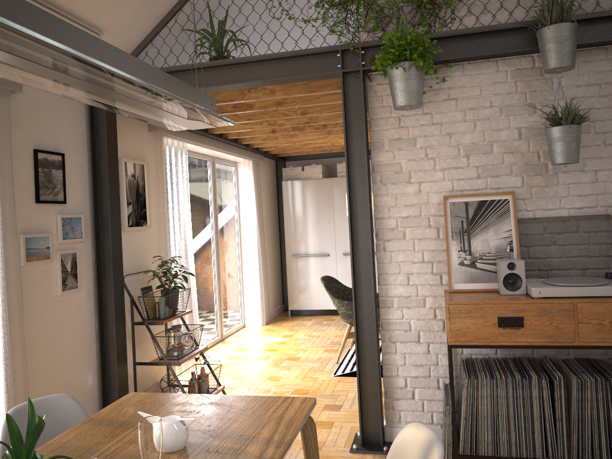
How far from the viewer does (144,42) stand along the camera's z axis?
3.71 m

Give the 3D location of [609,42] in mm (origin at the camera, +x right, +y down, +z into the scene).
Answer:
(1716, -933, 2996)

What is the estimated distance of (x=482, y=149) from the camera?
3218 millimetres

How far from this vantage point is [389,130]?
3.35 metres

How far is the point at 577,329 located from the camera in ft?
8.76

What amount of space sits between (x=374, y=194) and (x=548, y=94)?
3.89 feet

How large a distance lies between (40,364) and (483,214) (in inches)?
111

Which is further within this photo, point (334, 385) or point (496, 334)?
point (334, 385)

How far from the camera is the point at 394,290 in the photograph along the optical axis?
10.9 ft

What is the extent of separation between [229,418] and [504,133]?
90.7 inches

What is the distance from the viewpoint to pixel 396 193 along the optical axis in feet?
10.9

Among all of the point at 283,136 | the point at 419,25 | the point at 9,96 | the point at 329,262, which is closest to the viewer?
the point at 9,96

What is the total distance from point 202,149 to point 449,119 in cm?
324

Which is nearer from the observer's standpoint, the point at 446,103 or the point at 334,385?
the point at 446,103

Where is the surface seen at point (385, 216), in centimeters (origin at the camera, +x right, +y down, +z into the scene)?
(50, 6, 335)

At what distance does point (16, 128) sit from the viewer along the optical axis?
3.14 metres

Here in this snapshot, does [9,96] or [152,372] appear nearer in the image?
[9,96]

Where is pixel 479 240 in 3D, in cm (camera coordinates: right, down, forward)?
(103, 20, 314)

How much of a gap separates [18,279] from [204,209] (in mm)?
3234

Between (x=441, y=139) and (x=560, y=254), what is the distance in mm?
968

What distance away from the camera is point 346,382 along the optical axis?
460 cm

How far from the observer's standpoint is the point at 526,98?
316 centimetres

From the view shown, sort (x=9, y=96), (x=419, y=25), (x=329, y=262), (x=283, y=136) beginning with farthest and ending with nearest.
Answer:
(x=329, y=262), (x=283, y=136), (x=419, y=25), (x=9, y=96)
